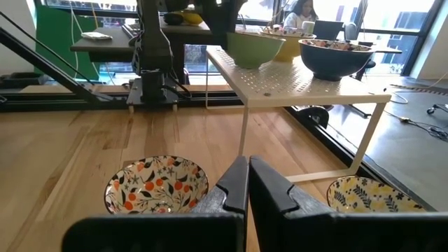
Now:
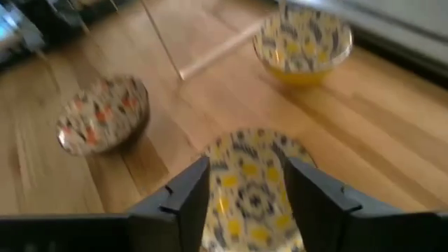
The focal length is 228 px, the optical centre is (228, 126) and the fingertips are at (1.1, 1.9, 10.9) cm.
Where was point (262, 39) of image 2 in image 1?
[335, 191]
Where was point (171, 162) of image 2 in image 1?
out of view
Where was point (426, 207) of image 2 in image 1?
out of view
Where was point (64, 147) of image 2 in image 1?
[106, 199]
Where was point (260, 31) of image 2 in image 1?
[335, 184]
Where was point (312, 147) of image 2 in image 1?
out of view
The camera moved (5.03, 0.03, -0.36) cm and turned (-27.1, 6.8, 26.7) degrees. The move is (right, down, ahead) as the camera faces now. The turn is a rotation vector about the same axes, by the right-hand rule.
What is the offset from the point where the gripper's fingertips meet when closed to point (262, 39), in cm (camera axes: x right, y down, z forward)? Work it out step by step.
Same point in image 1: (335, 191)
Lens distortion: small
Corrected for the turn = (335, 191) rotated by (27.1, -6.8, -26.7) degrees = (299, 36)
Parallax in x = 299 - 262 = 37 px
Pixels from centre = 299 - 228 = 71 px
Depth = (focal length * move right - pixels from centre * move ahead) / parallax = (228 * 5.03 - 71 * (-0.36)) / 37 = (1146.84 - (-25.56)) / 37 = 1172.4 / 37 = 31.7 cm
Right of the camera = (x - centre x) * depth / focal length = (262 - 228) * 31.7 / 228 = 4.7 cm
Down from the camera = (y - centre y) * depth / focal length = (39 - 126) * 31.7 / 228 = -12.1 cm
From the fingertips = (right, down, depth) - fingertips = (4.7, -12.1, 31.7) - (1.1, 1.9, 10.9) = (3.6, -14.0, 20.8) cm
Between the fingers? no
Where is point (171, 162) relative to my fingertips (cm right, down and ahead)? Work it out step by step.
Same point in image 1: out of view, so can't triangulate
Estimated depth: about 28.9 cm
Right of the camera = (x - centre x) * depth / focal length = (171 - 228) * 28.9 / 228 = -7.2 cm
Down from the camera = (y - centre y) * depth / focal length = (162 - 126) * 28.9 / 228 = 4.6 cm
From the fingertips = (right, down, depth) - fingertips = (-7.2, 4.6, 28.9) - (1.1, 1.9, 10.9) = (-8.3, 2.7, 18.0) cm
Between the fingers? no
